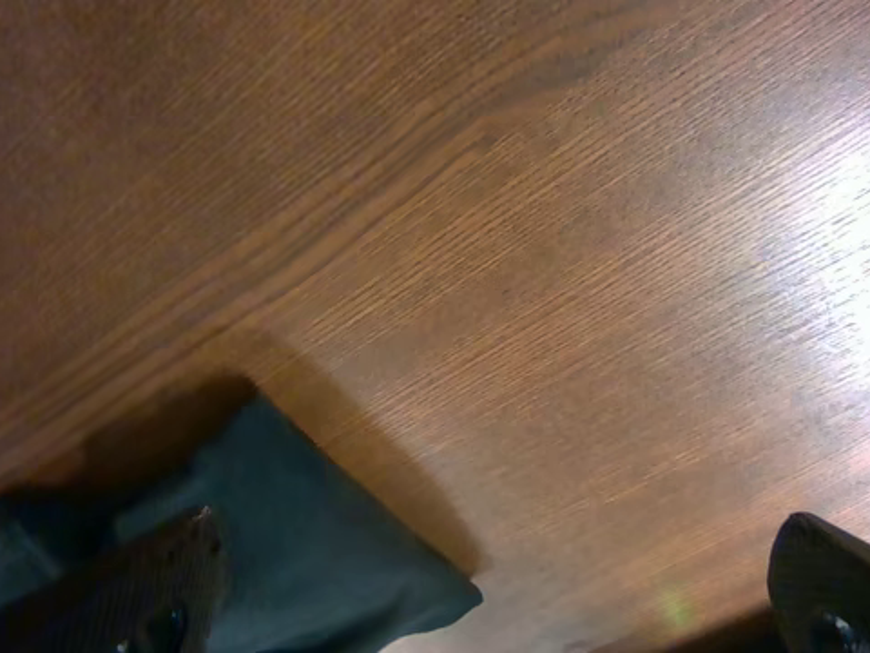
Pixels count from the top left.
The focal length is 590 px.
With respect to the gripper tips, the lateral displacement of the dark cloth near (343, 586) is 0.083 meters to the left.
On the wrist cam picture, the dark cloth is away from where the fingers aim, vertically, by 0.188 meters down.
The dark cloth lies at roughly 0.315 meters from the camera.
